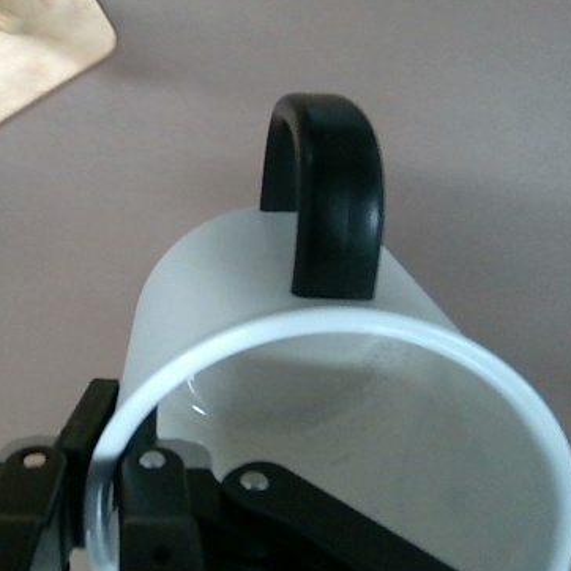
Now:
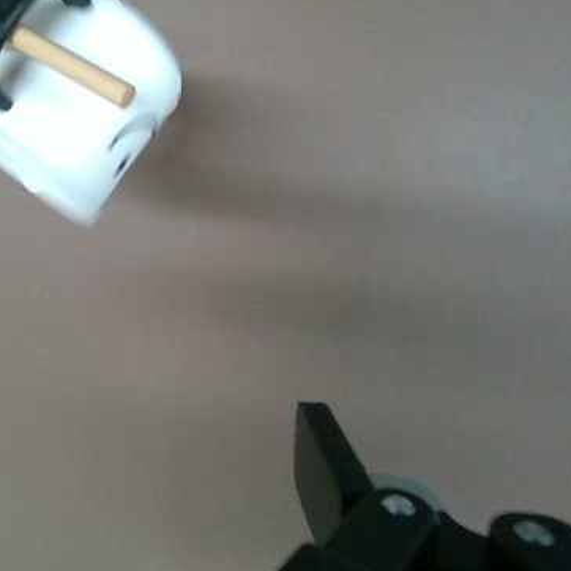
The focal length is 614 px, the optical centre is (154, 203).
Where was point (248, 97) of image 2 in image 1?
[202, 33]
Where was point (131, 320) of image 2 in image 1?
[56, 307]
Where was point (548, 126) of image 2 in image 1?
out of view
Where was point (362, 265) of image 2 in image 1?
hidden
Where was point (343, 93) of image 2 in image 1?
[322, 30]
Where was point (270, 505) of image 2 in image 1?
hidden
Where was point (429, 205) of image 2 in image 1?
[430, 174]
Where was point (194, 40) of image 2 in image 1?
out of view
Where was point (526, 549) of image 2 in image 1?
on the gripper
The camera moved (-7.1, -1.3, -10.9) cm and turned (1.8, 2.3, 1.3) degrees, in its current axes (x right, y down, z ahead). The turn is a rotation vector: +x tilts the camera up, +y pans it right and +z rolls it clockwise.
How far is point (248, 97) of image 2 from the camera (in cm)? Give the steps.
In image 1: (202, 33)
Lens distortion: small
Corrected for the turn = (202, 33) rotated by (-1.8, -2.3, -1.3) degrees = (173, 53)
Parallax in x = 173 − 248 = -75 px
Pixels from centre = 173 − 154 = 19 px
Depth = (focal length × move right − pixels from centre × move ahead) / parallax = (614 × (-7.1) − 19 × (-10.9)) / (-75) = (-4359.4 − (-207.1)) / (-75) = -4152.3 / (-75) = 55.4 cm
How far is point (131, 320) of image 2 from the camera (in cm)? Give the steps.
In image 1: (56, 307)
Lens distortion: small
Corrected for the turn = (56, 307) rotated by (-1.8, -2.3, -1.3) degrees = (33, 330)
Parallax in x = 33 − 131 = -98 px
Pixels from centre = 33 − 154 = -121 px
Depth = (focal length × move right − pixels from centre × move ahead) / parallax = (614 × (-7.1) − (-121) × (-10.9)) / (-98) = (-4359.4 − 1318.9) / (-98) = -5678.3 / (-98) = 57.9 cm
